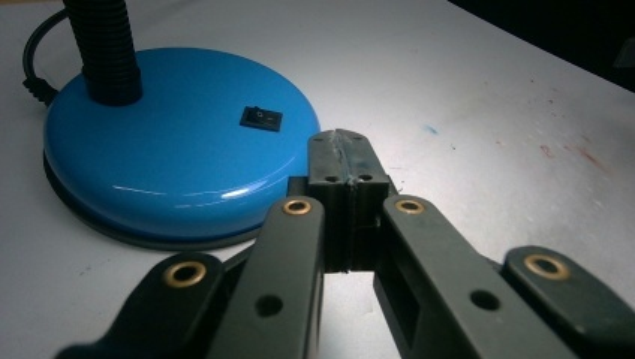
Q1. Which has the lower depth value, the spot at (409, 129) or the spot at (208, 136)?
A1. The spot at (208, 136)

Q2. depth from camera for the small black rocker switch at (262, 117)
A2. Approximately 0.179 meters

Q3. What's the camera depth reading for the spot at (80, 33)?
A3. Approximately 0.137 meters

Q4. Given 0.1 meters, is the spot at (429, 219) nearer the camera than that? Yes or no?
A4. Yes

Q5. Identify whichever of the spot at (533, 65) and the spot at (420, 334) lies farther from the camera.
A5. The spot at (533, 65)

